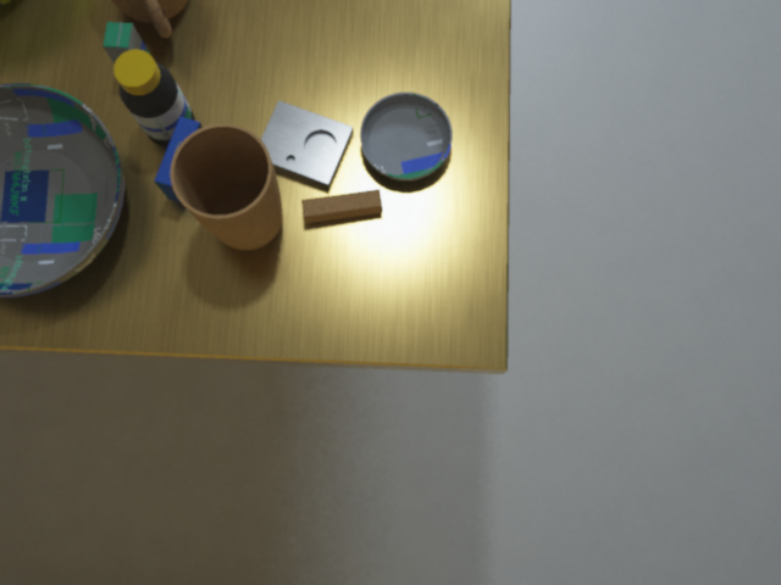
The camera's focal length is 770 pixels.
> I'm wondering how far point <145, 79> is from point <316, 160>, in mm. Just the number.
145
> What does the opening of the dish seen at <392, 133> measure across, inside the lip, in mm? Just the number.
72
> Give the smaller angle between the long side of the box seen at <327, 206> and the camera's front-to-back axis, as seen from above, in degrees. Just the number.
82
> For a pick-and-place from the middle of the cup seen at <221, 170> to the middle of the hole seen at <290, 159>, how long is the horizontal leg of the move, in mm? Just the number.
58
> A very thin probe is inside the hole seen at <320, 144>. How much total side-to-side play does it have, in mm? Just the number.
27
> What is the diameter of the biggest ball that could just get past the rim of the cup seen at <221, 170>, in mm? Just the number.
66
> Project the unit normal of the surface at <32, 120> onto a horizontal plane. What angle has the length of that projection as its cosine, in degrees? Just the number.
51
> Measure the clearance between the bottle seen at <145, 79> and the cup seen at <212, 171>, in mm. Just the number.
51
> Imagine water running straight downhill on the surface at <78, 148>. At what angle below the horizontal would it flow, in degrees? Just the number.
29
